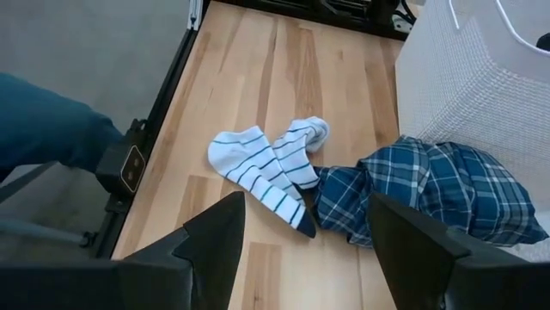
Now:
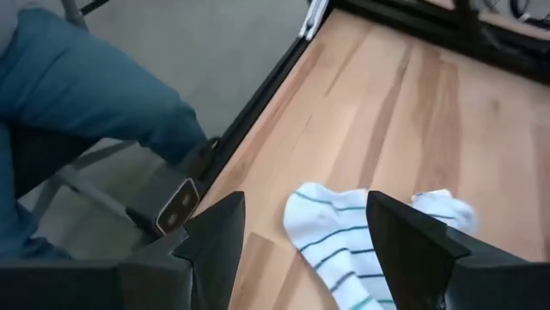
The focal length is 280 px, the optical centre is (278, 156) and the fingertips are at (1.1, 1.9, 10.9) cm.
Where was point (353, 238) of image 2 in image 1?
[258, 159]
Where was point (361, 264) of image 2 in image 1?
[266, 172]
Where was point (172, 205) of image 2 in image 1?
[128, 165]
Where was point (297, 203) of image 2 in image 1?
[216, 147]
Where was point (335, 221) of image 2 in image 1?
[244, 151]
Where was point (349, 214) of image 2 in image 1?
[252, 145]
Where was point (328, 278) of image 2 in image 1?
[246, 184]
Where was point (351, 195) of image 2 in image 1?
[250, 131]
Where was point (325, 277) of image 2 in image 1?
[244, 184]
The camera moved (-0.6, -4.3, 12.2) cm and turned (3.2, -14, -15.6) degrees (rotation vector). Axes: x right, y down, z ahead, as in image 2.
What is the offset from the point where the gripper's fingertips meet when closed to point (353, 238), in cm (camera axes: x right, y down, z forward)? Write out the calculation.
In image 1: (258, 159)
Lens distortion: small
Without the rotation = (258, 159) rotated by (-3.2, 14, 15.6) degrees = (324, 178)
Disparity in y = 178 − 238 = -60 px
Pixels from centre = 178 − 156 = 22 px
Depth = (focal length × move down − pixels from centre × move ahead) / disparity = (280 × (-4.3) − 22 × 12.2) / (-60) = (-1204 − 268.4) / (-60) = -1472.4 / (-60) = 24.5 cm
Right of the camera = (x − centre x) × depth / focal length = (353 − 278) × 24.5 / 280 = 6.6 cm
Down from the camera = (y − centre y) × depth / focal length = (238 − 156) × 24.5 / 280 = 7.2 cm
From the fingertips = (right, down, depth) − fingertips = (6.6, 7.2, 24.5) − (1.1, 1.9, 10.9) = (5.5, 5.3, 13.6) cm
Would the fingertips close on that exact spot? no
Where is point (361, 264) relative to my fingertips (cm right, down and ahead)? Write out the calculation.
In image 1: (266, 172)
Lens distortion: small
Without the rotation = (266, 172) rotated by (-3.2, 14, 15.6) degrees = (328, 194)
Disparity in y = 194 − 264 = -70 px
Pixels from centre = 194 − 156 = 38 px
Depth = (focal length × move down − pixels from centre × move ahead) / disparity = (280 × (-4.3) − 38 × 12.2) / (-70) = (-1204 − 463.6) / (-70) = -1667.6 / (-70) = 23.8 cm
Right of the camera = (x − centre x) × depth / focal length = (361 − 278) × 23.8 / 280 = 7.1 cm
Down from the camera = (y − centre y) × depth / focal length = (264 − 156) × 23.8 / 280 = 9.2 cm
From the fingertips = (right, down, depth) − fingertips = (7.1, 9.2, 23.8) − (1.1, 1.9, 10.9) = (6.0, 7.3, 12.9) cm
Would the fingertips close on that exact spot? no
